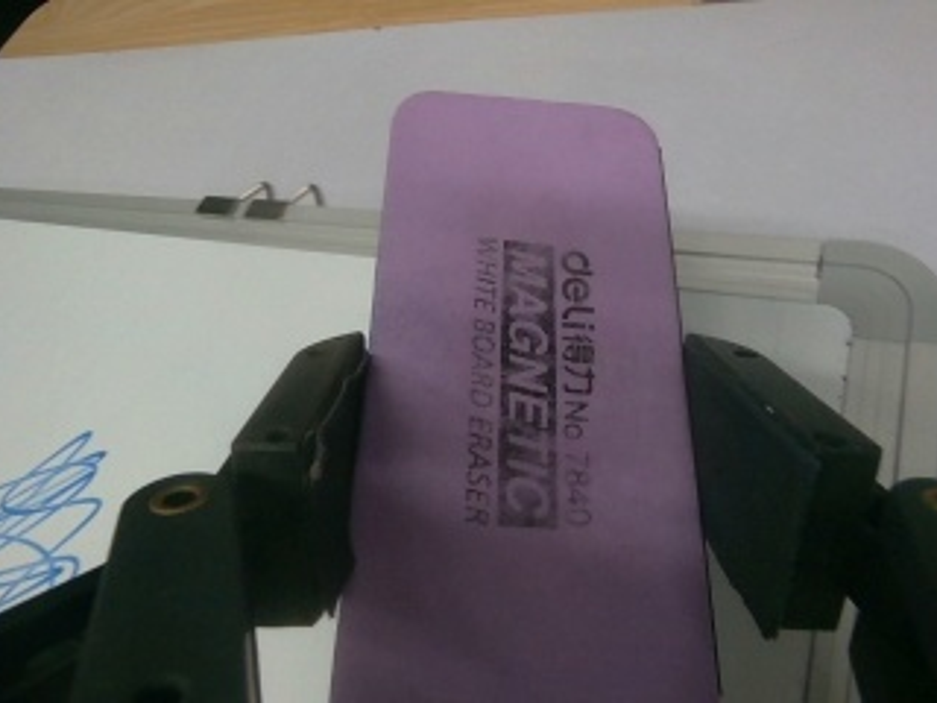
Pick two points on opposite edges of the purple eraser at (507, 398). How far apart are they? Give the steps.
Real span ≈ 4.6 cm
Opposite edges: (367, 398), (683, 398)
Span in pixels = 683 − 367 = 316 px
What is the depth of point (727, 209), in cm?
17.8
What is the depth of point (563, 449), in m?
0.089
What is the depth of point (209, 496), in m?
0.066
